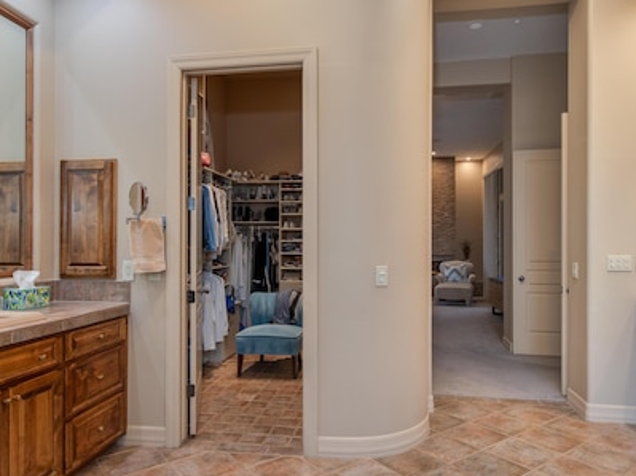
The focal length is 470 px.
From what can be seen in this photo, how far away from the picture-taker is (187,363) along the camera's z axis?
10.4 feet

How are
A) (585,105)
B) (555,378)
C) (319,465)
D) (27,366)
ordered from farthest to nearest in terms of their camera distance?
(555,378)
(585,105)
(319,465)
(27,366)

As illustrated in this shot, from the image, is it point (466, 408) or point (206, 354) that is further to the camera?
point (206, 354)

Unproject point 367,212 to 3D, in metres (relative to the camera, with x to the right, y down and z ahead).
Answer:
(0.30, -0.16, 2.95)

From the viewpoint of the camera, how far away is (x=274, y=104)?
658 cm

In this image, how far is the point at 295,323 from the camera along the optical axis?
4.97 meters

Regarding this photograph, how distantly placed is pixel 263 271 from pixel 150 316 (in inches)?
115

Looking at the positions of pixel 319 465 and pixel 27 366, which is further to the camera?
pixel 319 465

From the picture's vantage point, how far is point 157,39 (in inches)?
122

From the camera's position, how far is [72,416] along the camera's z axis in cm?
257

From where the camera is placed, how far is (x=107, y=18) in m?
3.14

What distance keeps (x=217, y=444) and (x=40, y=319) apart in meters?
1.42

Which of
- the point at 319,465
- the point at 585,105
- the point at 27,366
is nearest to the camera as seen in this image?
the point at 27,366

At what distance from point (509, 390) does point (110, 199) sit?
3.67 m

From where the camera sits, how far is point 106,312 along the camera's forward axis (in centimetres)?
286

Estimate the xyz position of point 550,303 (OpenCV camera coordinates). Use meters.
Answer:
(2.72, 0.76, 5.63)

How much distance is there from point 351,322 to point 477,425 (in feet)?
4.48

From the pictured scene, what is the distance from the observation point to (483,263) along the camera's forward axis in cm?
1147

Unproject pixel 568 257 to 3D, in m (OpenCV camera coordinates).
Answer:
(2.12, 0.16, 4.09)

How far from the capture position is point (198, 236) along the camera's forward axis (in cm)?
344

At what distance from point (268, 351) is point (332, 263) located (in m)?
1.91

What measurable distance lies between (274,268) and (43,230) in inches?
127
